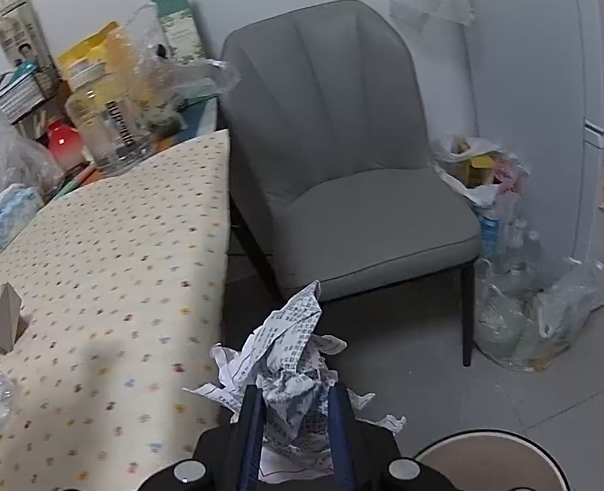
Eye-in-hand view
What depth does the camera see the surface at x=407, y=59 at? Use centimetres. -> 87.0
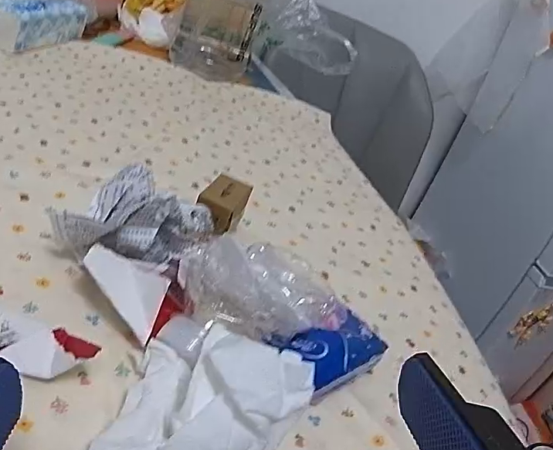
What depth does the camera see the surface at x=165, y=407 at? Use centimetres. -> 18.7
